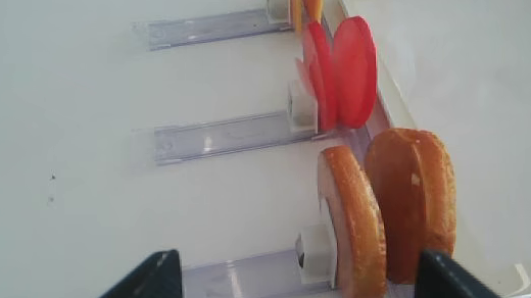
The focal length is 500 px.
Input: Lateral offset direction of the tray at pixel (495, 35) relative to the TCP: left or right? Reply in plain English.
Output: To line up with the tray at pixel (495, 35), the gripper must shift right.
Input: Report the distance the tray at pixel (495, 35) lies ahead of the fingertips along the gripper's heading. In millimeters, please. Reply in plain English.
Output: Projected onto the approach axis, the distance from the fingertips to the tray at pixel (495, 35) comes to 378 mm.
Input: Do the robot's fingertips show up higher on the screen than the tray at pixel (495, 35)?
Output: No.
